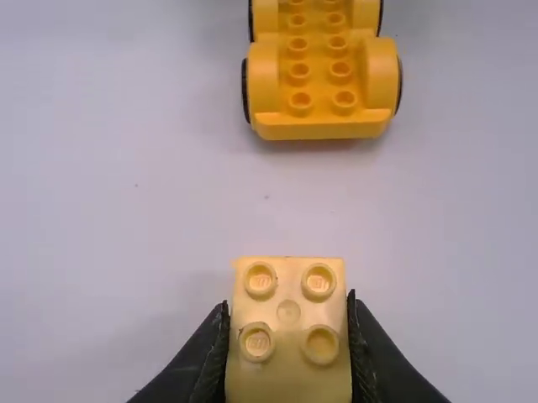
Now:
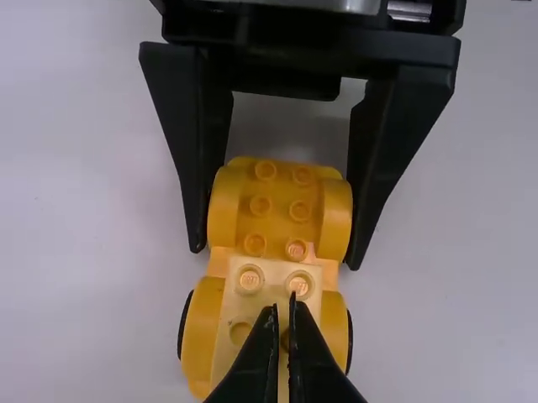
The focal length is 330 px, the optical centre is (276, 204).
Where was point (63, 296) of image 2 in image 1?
[133, 118]
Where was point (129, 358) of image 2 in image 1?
[198, 150]
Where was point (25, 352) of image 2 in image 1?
[106, 157]
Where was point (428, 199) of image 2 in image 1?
[446, 17]
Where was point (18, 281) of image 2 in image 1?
[93, 113]
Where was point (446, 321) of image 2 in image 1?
[488, 93]
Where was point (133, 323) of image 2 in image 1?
[198, 127]
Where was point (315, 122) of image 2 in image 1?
out of view
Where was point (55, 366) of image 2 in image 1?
[133, 164]
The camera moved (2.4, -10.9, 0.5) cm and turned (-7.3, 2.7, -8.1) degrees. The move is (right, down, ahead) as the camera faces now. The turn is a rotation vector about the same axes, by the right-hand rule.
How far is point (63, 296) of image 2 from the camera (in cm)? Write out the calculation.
Match in image 1: (133, 118)
Lens distortion: small
Without the rotation = (133, 118) rotated by (7.3, -2.7, 8.1) degrees = (125, 47)
Parallax in y = 47 - 296 = -249 px
Pixels from centre = 47 - 204 = -157 px
Depth = (focal length · move down - pixels from centre · move ahead) / parallax = (330 · (-10.9) - (-157) · 0.5) / (-249) = (-3597 - (-78.5)) / (-249) = -3518.5 / (-249) = 14.1 cm
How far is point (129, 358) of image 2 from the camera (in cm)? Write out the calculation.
Match in image 1: (198, 150)
Lens distortion: small
Without the rotation = (198, 150) rotated by (7.3, -2.7, 8.1) degrees = (190, 93)
Parallax in y = 93 - 358 = -265 px
Pixels from centre = 93 - 204 = -111 px
Depth = (focal length · move down - pixels from centre · move ahead) / parallax = (330 · (-10.9) - (-111) · 0.5) / (-265) = (-3597 - (-55.5)) / (-265) = -3541.5 / (-265) = 13.4 cm
